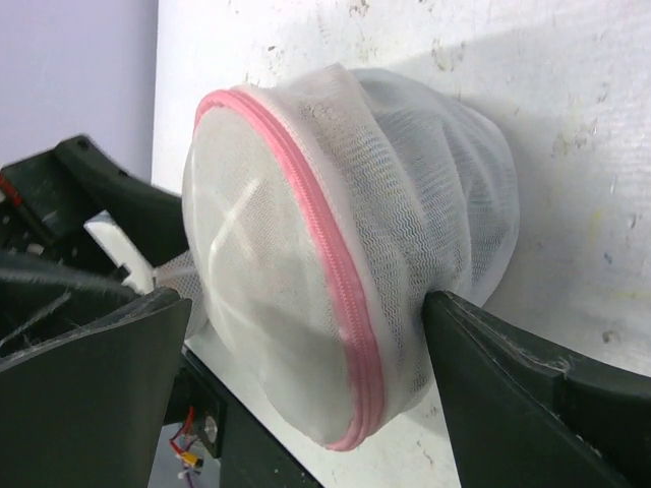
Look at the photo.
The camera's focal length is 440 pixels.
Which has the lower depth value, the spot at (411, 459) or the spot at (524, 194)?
the spot at (524, 194)

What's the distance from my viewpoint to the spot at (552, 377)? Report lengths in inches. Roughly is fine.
roughly 3 inches

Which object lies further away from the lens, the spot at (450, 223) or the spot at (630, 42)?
the spot at (630, 42)

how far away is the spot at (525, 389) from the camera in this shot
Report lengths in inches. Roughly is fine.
roughly 3 inches

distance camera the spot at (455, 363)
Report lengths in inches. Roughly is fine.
roughly 5 inches

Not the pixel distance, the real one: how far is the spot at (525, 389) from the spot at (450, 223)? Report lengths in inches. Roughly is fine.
roughly 3 inches

